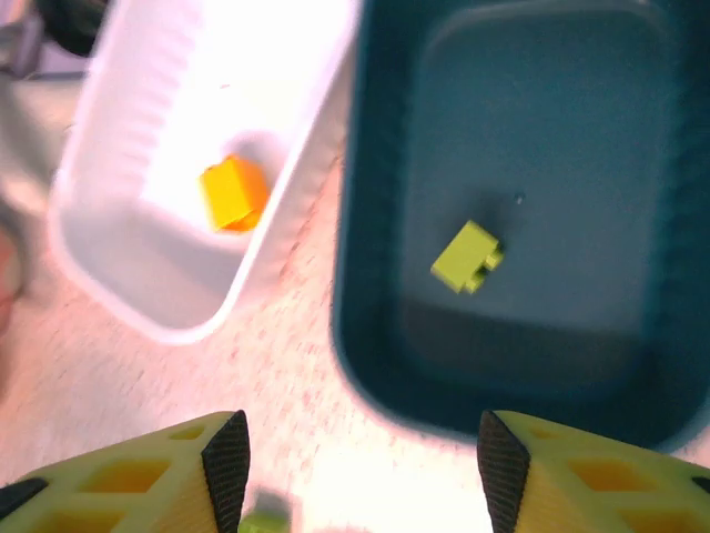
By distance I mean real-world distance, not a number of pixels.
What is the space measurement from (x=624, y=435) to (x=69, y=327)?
0.415 m

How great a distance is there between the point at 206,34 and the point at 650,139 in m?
0.294

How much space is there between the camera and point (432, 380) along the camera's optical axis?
0.835 ft

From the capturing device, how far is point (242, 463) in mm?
89

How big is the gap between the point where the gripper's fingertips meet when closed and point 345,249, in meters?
0.130

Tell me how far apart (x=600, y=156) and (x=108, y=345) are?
383 millimetres

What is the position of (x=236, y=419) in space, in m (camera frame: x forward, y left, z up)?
(0.085, 0.024, -0.029)

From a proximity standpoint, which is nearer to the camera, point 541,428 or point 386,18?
point 541,428

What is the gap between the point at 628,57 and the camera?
0.736 ft

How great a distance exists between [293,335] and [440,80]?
0.189m

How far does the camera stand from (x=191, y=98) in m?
0.322

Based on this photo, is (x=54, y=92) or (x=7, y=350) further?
(x=7, y=350)

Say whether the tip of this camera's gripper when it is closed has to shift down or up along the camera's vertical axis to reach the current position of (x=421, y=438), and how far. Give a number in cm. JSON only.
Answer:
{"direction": "down", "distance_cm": 6.9}

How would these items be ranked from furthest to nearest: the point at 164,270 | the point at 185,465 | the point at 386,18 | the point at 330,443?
the point at 164,270 > the point at 330,443 > the point at 386,18 > the point at 185,465

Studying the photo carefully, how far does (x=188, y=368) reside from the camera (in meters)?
0.331

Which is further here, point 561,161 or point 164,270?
point 164,270

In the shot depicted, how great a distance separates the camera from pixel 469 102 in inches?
9.98

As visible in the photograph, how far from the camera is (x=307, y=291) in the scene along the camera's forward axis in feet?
0.967

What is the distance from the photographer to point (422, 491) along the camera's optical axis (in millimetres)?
268

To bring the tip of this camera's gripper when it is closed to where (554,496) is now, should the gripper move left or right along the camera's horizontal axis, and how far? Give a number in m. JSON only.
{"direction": "right", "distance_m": 0.026}

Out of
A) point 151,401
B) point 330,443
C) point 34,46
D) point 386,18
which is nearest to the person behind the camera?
point 386,18

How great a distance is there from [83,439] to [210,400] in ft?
0.471

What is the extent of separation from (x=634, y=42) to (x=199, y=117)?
28.0 centimetres

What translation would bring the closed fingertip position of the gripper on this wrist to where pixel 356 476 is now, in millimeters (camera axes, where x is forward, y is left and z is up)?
(190, 1, -100)

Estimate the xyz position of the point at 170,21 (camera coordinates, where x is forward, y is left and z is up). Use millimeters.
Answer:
(292, 127, 169)

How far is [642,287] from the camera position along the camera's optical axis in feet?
0.725

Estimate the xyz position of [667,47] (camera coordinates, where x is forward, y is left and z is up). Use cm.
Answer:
(21.7, -15.7, 11.3)
